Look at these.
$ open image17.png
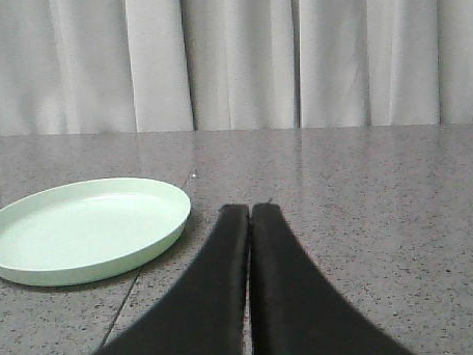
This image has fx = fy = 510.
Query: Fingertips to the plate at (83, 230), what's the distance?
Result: Approximately 374 millimetres.
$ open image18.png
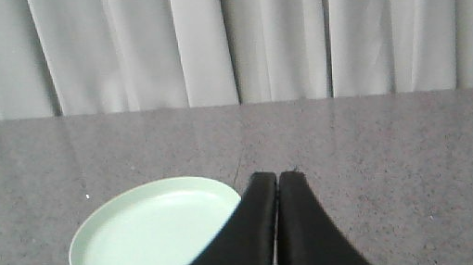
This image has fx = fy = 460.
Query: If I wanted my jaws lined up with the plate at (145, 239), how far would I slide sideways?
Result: Left 138 millimetres.
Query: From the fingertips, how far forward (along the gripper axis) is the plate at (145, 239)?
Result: Approximately 300 millimetres.
